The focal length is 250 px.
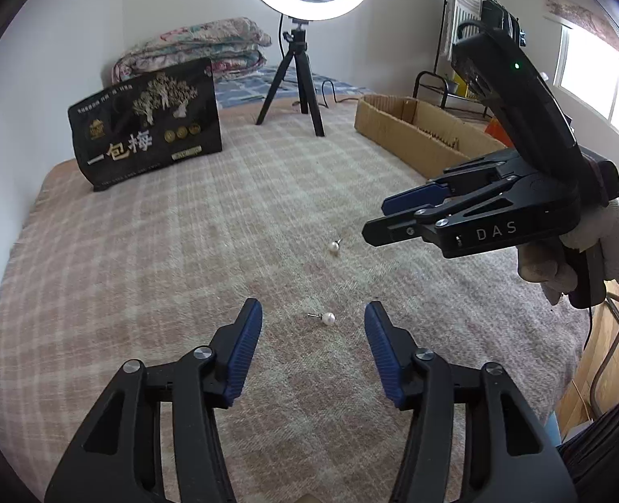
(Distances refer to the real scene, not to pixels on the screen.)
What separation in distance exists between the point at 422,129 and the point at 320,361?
0.485 m

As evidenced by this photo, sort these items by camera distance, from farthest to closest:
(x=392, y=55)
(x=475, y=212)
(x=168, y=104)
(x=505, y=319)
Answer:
(x=392, y=55), (x=168, y=104), (x=505, y=319), (x=475, y=212)

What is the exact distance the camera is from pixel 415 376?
7.1 centimetres

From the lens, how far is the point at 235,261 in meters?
0.204

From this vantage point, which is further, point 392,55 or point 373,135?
point 392,55

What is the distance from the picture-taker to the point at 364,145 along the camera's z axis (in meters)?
0.366

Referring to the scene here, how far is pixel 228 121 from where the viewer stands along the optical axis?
43.2 centimetres

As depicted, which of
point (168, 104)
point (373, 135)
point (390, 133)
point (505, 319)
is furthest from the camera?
point (373, 135)

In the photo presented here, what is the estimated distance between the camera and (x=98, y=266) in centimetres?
18.6

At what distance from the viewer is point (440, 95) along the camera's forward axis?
1.852 meters

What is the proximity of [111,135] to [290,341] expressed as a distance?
36.2cm

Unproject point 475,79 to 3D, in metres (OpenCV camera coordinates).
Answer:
(0.098, -0.100, 0.095)

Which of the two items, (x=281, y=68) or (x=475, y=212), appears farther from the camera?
(x=281, y=68)

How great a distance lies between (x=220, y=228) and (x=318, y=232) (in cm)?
9.4

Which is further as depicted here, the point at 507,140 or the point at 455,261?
the point at 507,140

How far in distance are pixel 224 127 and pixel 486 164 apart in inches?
16.96

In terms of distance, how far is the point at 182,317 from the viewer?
0.545 feet

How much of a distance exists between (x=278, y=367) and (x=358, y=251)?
11.8 centimetres

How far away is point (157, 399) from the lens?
62 millimetres

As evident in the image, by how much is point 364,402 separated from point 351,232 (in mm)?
150

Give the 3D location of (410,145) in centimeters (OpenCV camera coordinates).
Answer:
(14.1, -14.6, 30.1)

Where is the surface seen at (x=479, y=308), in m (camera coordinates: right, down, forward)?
(0.148, 0.051, 0.177)

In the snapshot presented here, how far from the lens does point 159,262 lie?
0.197m
